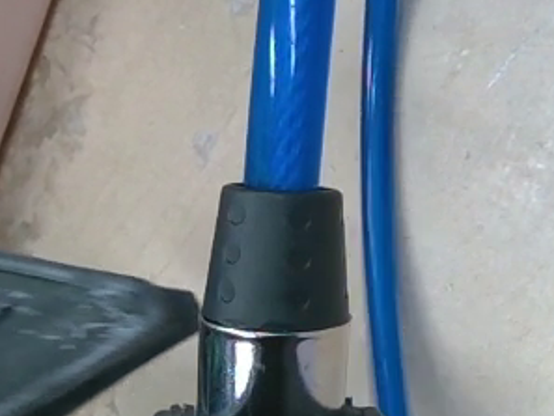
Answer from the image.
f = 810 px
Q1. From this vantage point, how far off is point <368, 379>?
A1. 30.5 cm

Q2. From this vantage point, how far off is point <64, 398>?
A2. 18.4 cm

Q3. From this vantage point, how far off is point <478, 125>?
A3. 29.4 cm

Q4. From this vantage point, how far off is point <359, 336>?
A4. 31.1 cm

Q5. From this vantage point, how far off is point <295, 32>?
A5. 12.6 cm

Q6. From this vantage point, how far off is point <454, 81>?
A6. 30.3 cm

